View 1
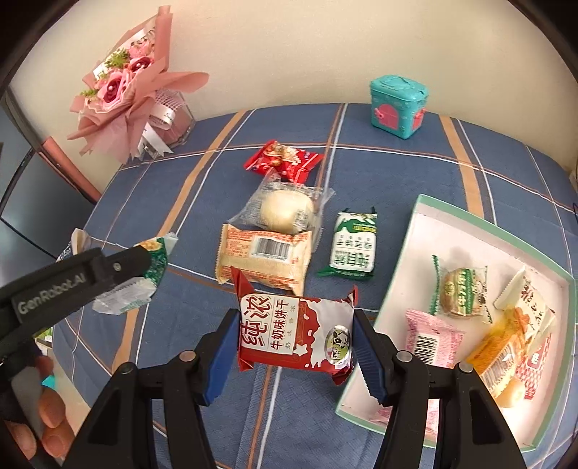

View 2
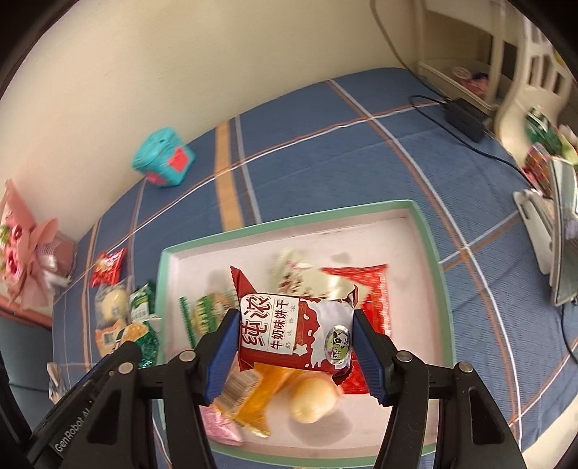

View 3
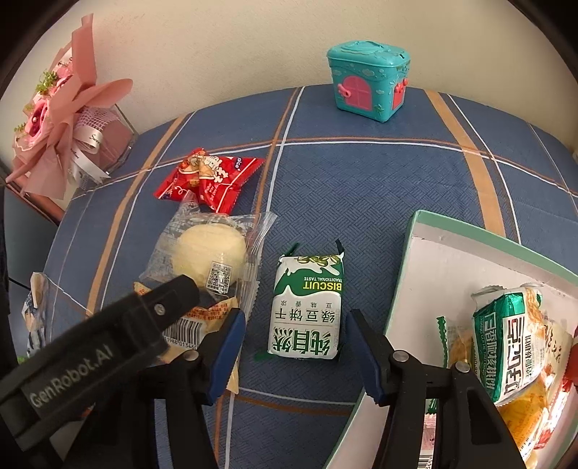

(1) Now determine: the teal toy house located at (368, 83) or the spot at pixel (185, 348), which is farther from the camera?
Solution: The teal toy house located at (368, 83)
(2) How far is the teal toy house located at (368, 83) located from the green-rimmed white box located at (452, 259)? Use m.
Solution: ~0.186m
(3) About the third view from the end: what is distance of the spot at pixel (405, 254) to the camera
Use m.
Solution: ~0.211m
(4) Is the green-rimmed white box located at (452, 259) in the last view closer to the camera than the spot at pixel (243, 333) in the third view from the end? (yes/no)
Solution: No
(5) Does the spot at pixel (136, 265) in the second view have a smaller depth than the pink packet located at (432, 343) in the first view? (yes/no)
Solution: No
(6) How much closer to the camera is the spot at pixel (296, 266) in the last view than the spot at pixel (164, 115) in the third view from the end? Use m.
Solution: 0.168m
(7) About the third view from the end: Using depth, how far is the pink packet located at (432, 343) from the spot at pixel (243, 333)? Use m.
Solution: ~0.144m
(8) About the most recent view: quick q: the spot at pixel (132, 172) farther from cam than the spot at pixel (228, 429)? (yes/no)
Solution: Yes
